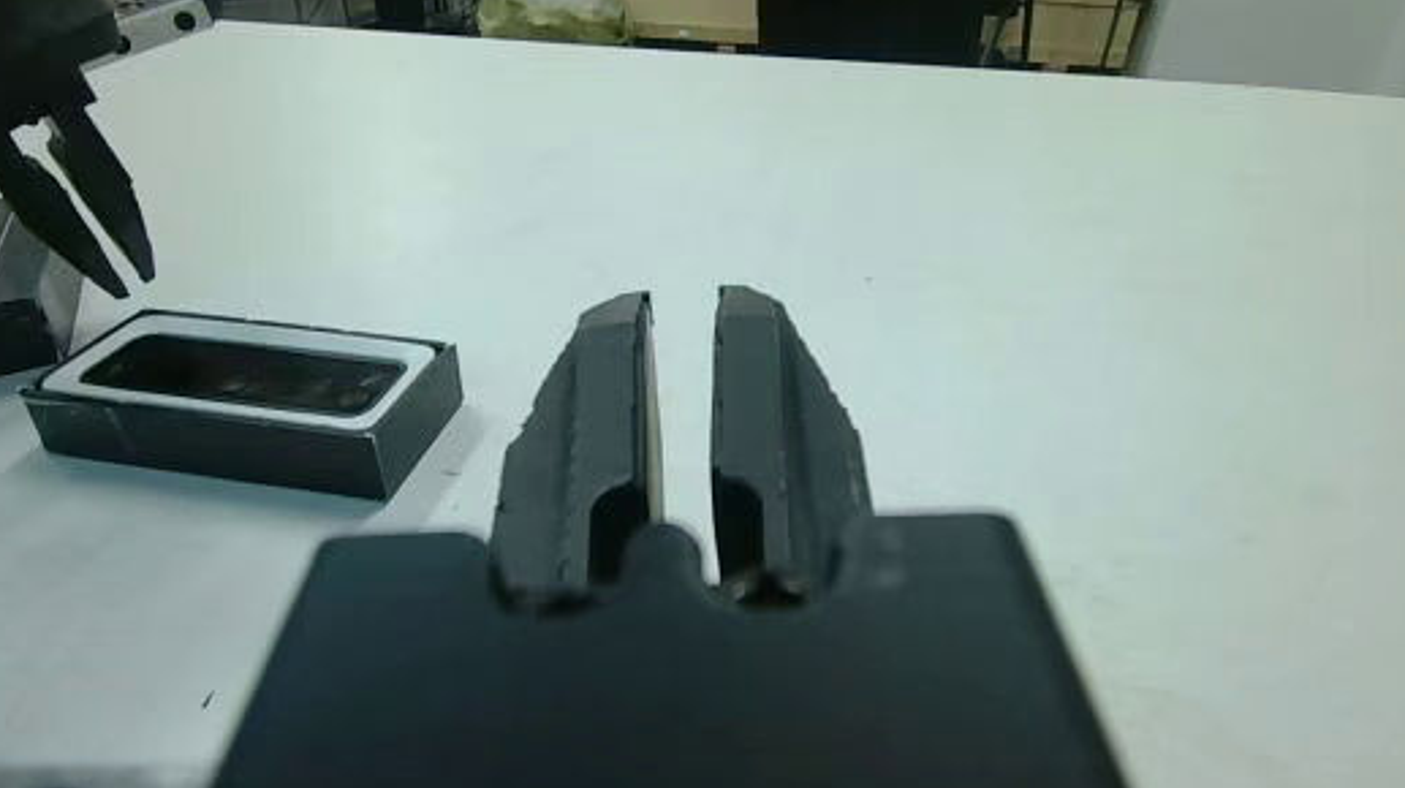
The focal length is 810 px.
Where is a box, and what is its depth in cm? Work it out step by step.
Location: (178, 392)
Endpoints: (41, 377), (443, 424)
Span in pixels = sqrt((443 - 41)^2 + (424 - 377)^2) = 405 px
Physical span: about 11.1 cm
Depth = focal length * physical span / span in pixels = 810 * 11.1 / 405 = 22.2 cm
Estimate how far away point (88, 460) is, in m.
0.231
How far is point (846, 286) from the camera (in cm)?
33.5
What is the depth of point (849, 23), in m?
1.205
